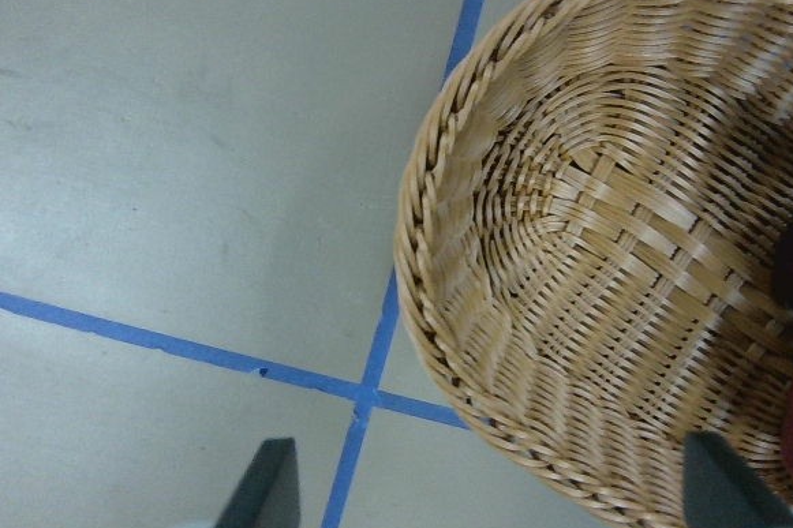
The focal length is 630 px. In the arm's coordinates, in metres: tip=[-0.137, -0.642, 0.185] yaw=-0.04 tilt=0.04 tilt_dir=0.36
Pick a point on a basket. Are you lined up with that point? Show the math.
Basket: at (617, 158)
Spot straight below the gripper: (456, 325)
Offset right in the image ≈ 0.085 m
Offset up in the image ≈ 0.071 m
Image right, in the arm's axes = (cos(yaw), sin(yaw)) = (cos(-0.04), sin(-0.04)) = (0.999, -0.040)
Image up, in the arm's axes = (-sin(yaw), cos(yaw)) = (0.040, 0.999)
Move = offset right · image right + offset up · image up = 0.085 · (0.999, -0.040) + 0.071 · (0.040, 0.999) = (0.088, 0.068) m
New position = tip + move = (-0.137, -0.642) + (0.088, 0.068) = (-0.049, -0.574) m
Distance to move = √(0.088² + 0.068²) = 0.111 m
Lined up (within 0.02 m)? 0.111 ≥ 0.02, so no
